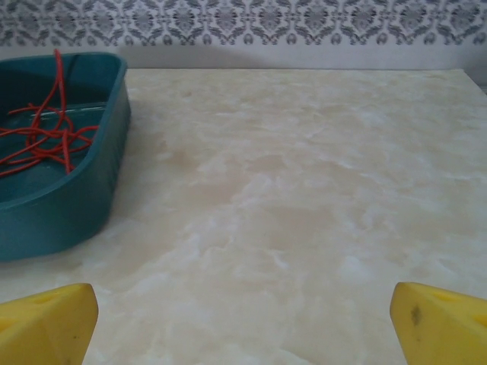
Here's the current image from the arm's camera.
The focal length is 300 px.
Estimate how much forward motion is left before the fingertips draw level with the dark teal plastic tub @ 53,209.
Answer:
8.9 centimetres
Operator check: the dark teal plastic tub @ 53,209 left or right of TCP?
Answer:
left
